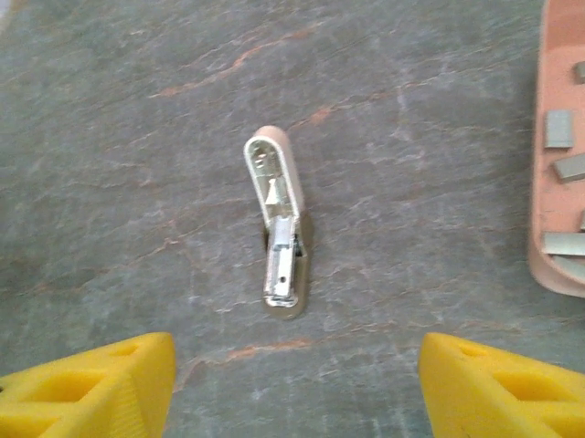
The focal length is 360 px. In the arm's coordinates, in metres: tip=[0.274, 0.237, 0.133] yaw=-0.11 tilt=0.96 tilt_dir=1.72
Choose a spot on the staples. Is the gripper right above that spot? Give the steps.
Staples: pixel (558, 127)
Going straight down, the gripper lands at: (370, 371)
Offset right in the image ≈ 0.122 m
Offset up in the image ≈ 0.129 m
Image right, in the arm's axes = (cos(yaw), sin(yaw)) = (cos(-0.11), sin(-0.11)) = (0.994, -0.110)
Image up, in the arm's axes = (-sin(yaw), cos(yaw)) = (0.110, 0.994)
Move = offset right · image right + offset up · image up = 0.122 · (0.994, -0.110) + 0.129 · (0.110, 0.994) = (0.135, 0.115) m
Goal = tip + move = (0.274, 0.237) + (0.135, 0.115) = (0.409, 0.352) m
Distance to move = √(0.135² + 0.115²) = 0.177 m
Lined up (within 0.02 m)? 0.177 ≥ 0.02, so no
